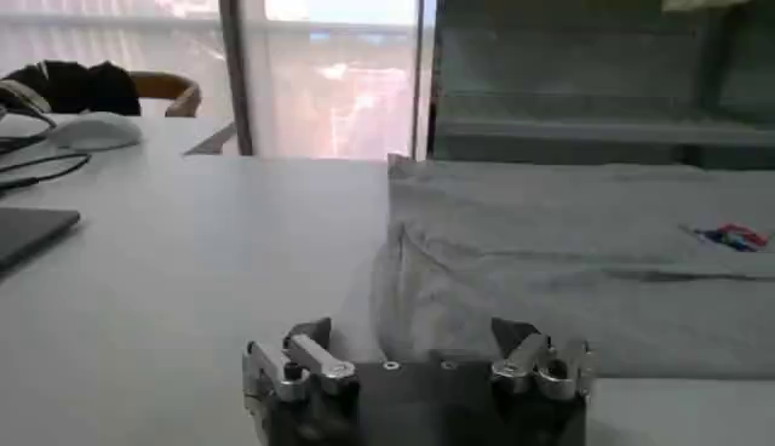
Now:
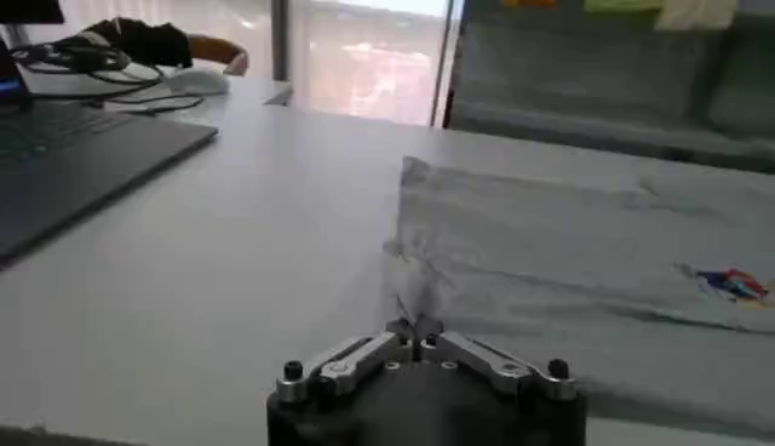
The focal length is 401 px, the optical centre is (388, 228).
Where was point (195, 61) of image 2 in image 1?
[141, 100]
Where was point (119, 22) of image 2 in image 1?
[46, 66]
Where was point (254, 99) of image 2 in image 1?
[172, 150]
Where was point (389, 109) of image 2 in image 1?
[365, 131]
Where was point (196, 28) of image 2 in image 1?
[143, 64]
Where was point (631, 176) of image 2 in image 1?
[704, 207]
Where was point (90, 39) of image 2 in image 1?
[8, 88]
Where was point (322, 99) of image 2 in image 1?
[290, 128]
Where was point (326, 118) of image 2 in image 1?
[267, 166]
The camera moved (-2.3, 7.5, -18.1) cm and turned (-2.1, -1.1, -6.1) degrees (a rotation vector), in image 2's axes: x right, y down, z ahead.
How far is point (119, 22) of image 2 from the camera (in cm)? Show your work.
In image 1: (46, 66)
Lens distortion: small
With the camera's turn undone = (46, 66) rotated by (2.1, 1.1, 6.1) degrees = (73, 16)
Disparity in x = 73 - 119 = -46 px
Pixels from centre = 73 - 388 = -315 px
Depth = (focal length * move right - pixels from centre * move ahead) / disparity = (401 * (-2.3) - (-315) * (-18.1)) / (-46) = (-922.3 - 5701.5) / (-46) = -6623.8 / (-46) = 144.0 cm
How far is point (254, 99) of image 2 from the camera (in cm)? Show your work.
In image 1: (172, 150)
Lens distortion: small
With the camera's turn undone = (172, 150) rotated by (2.1, 1.1, 6.1) degrees = (190, 113)
Disparity in x = 190 - 254 = -64 px
Pixels from centre = 190 - 388 = -198 px
Depth = (focal length * move right - pixels from centre * move ahead) / disparity = (401 * (-2.3) - (-198) * (-18.1)) / (-64) = (-922.3 - 3583.8) / (-64) = -4506.1 / (-64) = 70.4 cm
